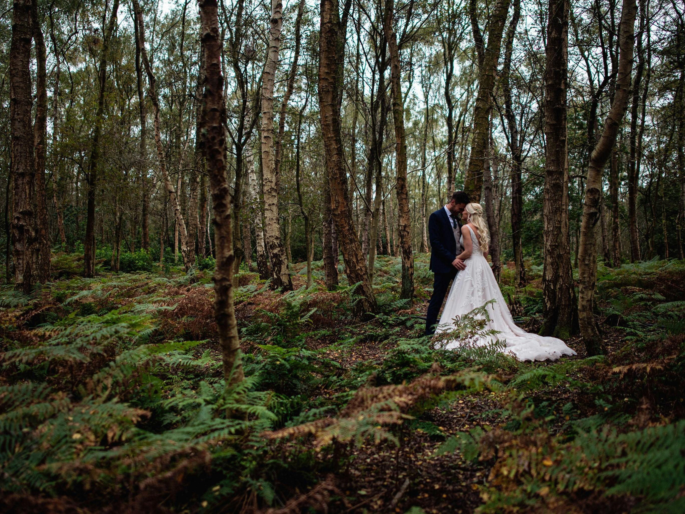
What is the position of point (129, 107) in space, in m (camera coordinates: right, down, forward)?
(-12.47, -8.70, 20.82)

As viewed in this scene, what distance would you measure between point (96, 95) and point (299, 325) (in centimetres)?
2193

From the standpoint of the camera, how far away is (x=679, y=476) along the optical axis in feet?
4.51

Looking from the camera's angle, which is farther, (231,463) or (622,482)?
(231,463)

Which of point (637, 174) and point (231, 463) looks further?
point (637, 174)

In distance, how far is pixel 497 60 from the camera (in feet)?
23.8

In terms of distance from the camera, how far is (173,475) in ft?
5.28

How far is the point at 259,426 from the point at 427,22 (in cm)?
1423

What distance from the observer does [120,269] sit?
17.4 meters

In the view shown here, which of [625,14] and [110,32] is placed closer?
[625,14]

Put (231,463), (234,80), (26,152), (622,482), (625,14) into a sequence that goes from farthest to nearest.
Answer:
(234,80), (26,152), (625,14), (231,463), (622,482)

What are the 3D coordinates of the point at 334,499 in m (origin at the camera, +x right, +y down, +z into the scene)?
(-0.04, 1.33, 1.99)

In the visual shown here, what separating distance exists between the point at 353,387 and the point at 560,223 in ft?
13.0

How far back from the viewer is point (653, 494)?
1.40 meters

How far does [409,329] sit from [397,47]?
20.4ft

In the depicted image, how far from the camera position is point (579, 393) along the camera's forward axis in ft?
10.5

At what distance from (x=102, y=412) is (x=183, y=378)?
184 cm

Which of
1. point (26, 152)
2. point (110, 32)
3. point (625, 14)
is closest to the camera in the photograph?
point (625, 14)

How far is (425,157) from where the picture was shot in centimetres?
2758

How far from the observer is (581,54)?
437 inches

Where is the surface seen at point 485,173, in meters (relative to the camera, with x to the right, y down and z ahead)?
(3.56, -2.09, 9.16)

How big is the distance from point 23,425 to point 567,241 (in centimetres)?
607

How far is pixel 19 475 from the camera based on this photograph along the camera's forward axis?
5.48 ft
